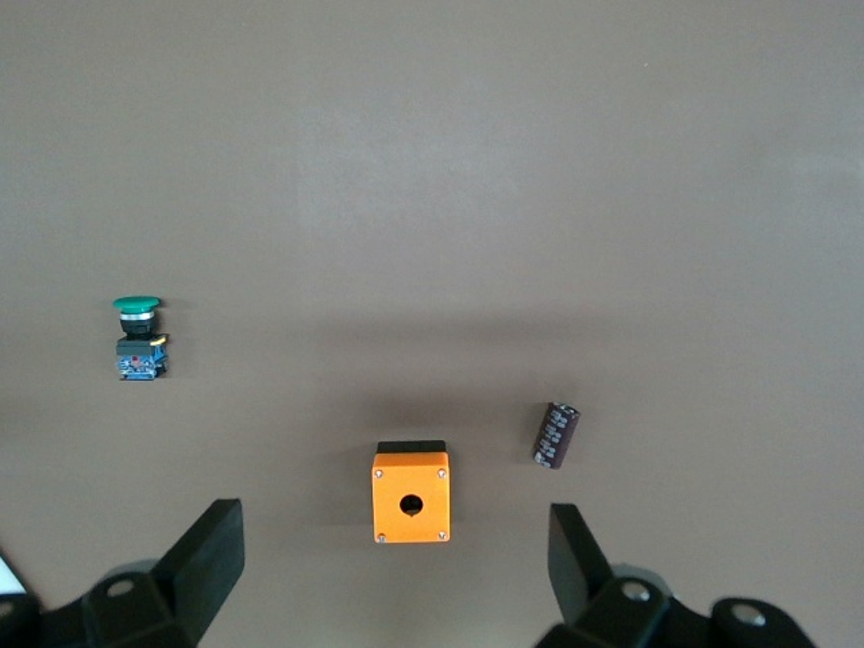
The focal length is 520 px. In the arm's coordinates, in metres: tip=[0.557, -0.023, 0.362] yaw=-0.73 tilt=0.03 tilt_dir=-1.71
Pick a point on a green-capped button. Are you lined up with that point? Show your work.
Green-capped button: pixel (137, 304)
Going straight down, the gripper lands at: (415, 335)
Offset right in the picture ≈ -0.261 m
Offset up in the picture ≈ 0.038 m
Picture right, in the arm's axes = (cos(yaw), sin(yaw)) = (cos(-0.73), sin(-0.73)) = (0.745, -0.667)
Picture up, in the arm's axes = (-sin(yaw), cos(yaw)) = (0.667, 0.745)
Move = offset right · picture right + offset up · picture up = -0.261 · (0.745, -0.667) + 0.038 · (0.667, 0.745) = (-0.169, 0.202) m
Target = tip + move = (0.557, -0.023) + (-0.169, 0.202) = (0.388, 0.179) m
Distance to move = √((-0.169)² + 0.202²) = 0.263 m
Lined up (within 0.02 m)? 0.263 ≥ 0.02, so no
